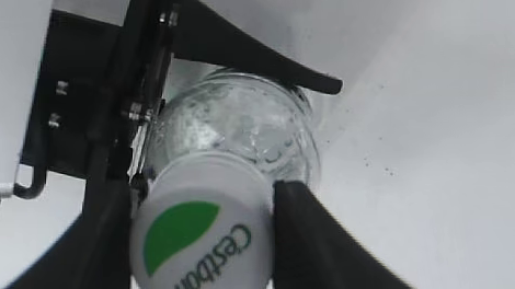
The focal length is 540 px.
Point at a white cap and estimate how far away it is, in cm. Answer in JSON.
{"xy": [201, 251], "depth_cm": 10.7}
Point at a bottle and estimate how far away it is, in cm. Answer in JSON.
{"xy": [232, 136], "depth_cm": 17.7}
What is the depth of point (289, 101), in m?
0.19
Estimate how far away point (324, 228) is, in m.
0.10
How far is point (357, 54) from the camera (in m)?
0.27
